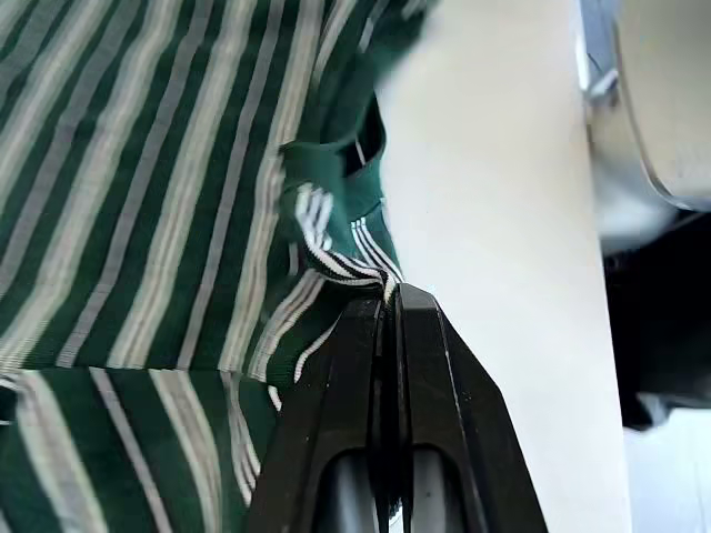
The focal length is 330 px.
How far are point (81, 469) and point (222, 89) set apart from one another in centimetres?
20.2

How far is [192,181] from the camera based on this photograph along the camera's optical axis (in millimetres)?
186

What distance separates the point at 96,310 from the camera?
16.2cm

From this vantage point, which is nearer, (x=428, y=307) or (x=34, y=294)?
(x=428, y=307)

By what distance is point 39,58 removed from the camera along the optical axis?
187 millimetres

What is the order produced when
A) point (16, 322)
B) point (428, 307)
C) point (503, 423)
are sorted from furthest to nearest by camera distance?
point (16, 322), point (428, 307), point (503, 423)

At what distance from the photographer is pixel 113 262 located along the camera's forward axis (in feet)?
0.56

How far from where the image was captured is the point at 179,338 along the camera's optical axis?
15.9cm

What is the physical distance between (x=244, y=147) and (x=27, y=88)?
0.407 ft

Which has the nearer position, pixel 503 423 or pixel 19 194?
pixel 503 423

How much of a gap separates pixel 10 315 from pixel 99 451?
7.8 centimetres

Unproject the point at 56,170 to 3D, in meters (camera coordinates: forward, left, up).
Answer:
(0.176, 0.164, 0.060)

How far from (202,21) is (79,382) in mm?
216

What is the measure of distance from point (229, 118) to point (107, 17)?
0.336 feet

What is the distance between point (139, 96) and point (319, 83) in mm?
104

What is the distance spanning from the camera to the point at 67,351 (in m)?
0.15

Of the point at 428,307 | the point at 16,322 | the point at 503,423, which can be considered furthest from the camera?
the point at 16,322

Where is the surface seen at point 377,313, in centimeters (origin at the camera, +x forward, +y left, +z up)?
(7.6, -0.2, -0.7)

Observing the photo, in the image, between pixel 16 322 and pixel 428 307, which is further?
pixel 16 322

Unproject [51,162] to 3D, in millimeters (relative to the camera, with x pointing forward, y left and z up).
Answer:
(177, 167, 65)

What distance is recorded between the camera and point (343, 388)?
60mm

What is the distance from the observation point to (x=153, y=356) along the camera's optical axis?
0.16 metres

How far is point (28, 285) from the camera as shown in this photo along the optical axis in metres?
0.16
